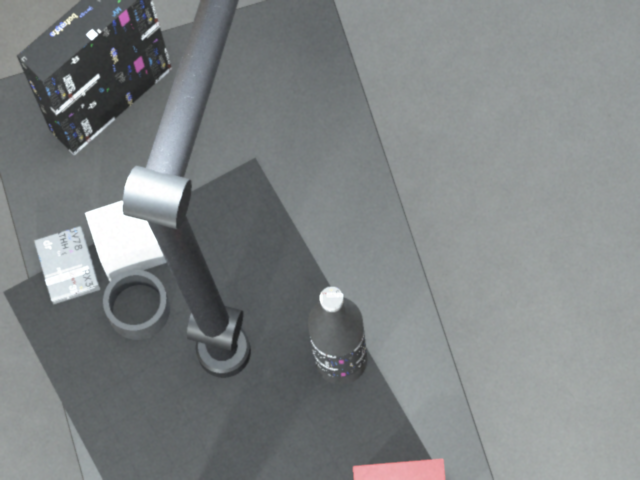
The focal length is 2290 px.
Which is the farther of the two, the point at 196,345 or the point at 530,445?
the point at 530,445

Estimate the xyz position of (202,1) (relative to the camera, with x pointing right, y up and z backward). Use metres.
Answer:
(-0.143, 0.290, -2.783)

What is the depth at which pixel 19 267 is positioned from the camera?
4.282m

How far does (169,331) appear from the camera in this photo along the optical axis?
335.2 centimetres

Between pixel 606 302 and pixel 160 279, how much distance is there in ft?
3.681

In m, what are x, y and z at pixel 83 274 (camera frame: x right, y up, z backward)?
(-0.347, -0.051, -3.360)

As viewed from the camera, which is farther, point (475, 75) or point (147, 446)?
point (475, 75)

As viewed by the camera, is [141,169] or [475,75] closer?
[141,169]

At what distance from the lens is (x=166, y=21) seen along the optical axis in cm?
442.9

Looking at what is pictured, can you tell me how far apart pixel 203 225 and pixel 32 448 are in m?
0.932

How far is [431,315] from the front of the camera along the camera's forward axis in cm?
334.1

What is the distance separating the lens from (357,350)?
3.188m

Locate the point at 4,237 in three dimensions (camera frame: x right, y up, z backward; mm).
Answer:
(-593, 5, -4303)

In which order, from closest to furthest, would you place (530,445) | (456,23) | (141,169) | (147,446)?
(141,169) → (147,446) → (530,445) → (456,23)

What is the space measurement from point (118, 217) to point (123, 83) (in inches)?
8.45

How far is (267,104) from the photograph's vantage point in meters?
3.462

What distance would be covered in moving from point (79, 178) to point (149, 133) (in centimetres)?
12.6

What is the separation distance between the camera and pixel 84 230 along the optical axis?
3411 millimetres

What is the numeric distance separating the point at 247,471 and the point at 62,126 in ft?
1.870

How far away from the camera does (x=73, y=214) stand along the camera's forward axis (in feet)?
11.222

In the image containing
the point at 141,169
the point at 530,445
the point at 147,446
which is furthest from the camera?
the point at 530,445

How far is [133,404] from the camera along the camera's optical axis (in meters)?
3.319

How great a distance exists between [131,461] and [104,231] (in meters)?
0.333
